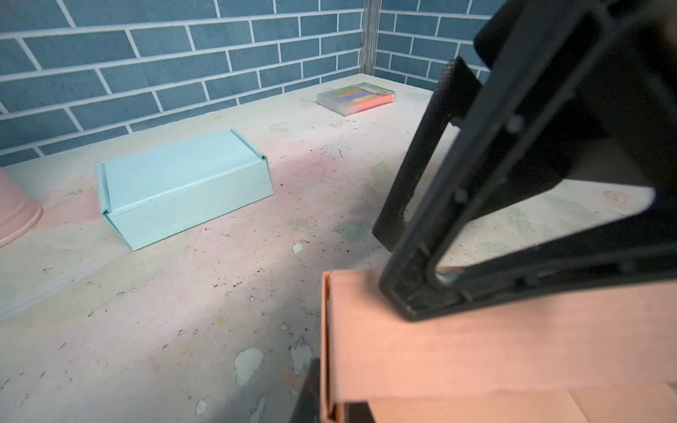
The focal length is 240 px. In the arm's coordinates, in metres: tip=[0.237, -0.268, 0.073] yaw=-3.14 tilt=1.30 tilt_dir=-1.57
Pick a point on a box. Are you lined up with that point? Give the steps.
Box: pixel (170, 187)
Spot straight below the gripper: (327, 368)
Gap right in the picture ≈ -0.150 m
Gap up in the picture ≈ 0.161 m
Picture right, in the arm's axes = (cos(yaw), sin(yaw)) = (cos(-3.14), sin(-3.14)) = (-1.000, -0.002)
Picture up, in the arm's axes = (-sin(yaw), cos(yaw)) = (0.002, -1.000)
Move = gap right × picture right + gap up × picture up = -0.150 × (-1.000, -0.002) + 0.161 × (0.002, -1.000) = (0.150, -0.161) m
Goal = tip + move = (0.237, -0.268) + (0.150, -0.161) = (0.387, -0.429) m
Distance to move = √(0.150² + (-0.161)²) = 0.220 m
Lined up (within 0.02 m)? 0.220 ≥ 0.02, so no
